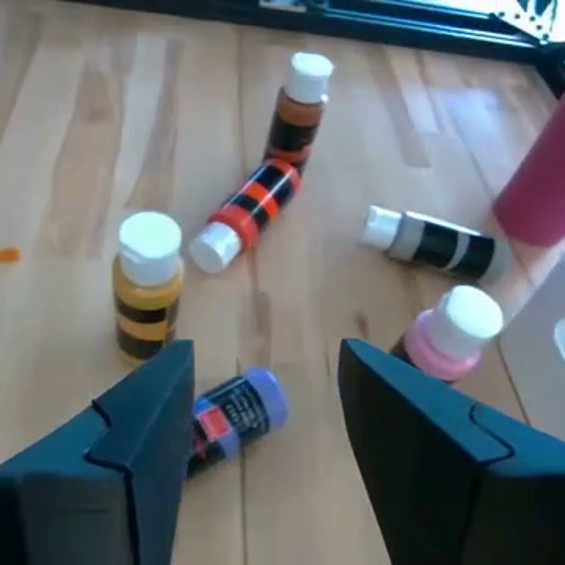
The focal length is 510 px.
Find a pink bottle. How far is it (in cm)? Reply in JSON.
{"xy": [440, 346], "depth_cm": 23.1}
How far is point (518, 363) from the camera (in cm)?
31.5
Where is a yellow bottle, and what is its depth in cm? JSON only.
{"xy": [146, 261], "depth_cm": 21.8}
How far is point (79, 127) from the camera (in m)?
0.41
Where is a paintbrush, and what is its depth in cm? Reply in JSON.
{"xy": [7, 253], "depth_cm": 32.3}
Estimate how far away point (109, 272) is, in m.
0.33
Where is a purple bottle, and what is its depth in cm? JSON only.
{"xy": [240, 410], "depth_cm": 25.1}
